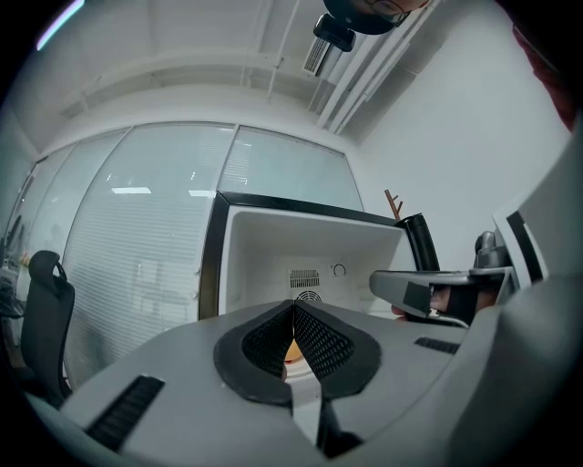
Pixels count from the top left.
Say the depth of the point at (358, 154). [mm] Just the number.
1315
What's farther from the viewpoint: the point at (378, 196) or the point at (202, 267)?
point at (378, 196)
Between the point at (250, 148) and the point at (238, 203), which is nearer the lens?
point at (238, 203)
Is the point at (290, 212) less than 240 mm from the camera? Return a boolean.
True
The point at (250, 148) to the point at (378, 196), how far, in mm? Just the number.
1134
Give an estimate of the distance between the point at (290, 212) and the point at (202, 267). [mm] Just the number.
132
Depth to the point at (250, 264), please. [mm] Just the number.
339
